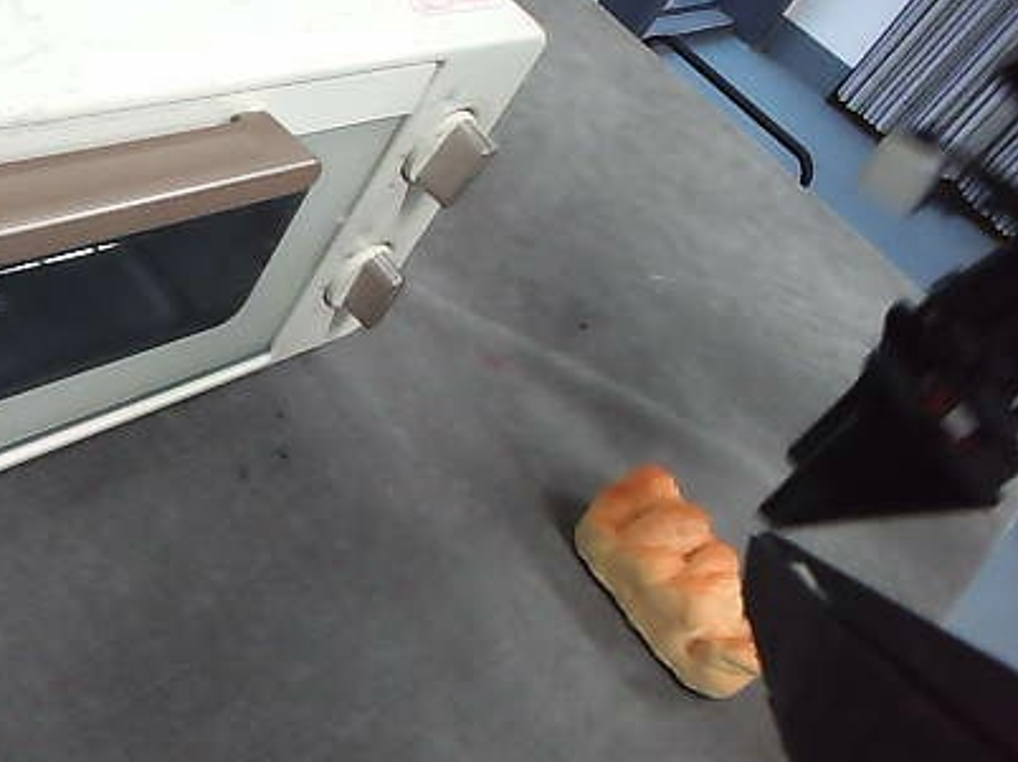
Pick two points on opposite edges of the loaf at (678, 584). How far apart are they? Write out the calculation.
Real span ≈ 5.9 cm
Endpoints: (628, 626), (728, 544)
Apparent span = √((728 - 628)² + (626 - 544)²) = 129 px
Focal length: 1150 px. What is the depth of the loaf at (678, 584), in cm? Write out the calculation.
Depth = focal length · real span / apparent span = 1150 · 5.9 / 129 = 52.6 cm
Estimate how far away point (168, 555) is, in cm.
44.9
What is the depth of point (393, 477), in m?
0.53
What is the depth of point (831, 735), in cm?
10.2
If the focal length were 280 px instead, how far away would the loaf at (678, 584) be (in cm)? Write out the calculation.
Depth = focal length · real span / apparent span = 280 · 5.9 / 129 = 12.8 cm
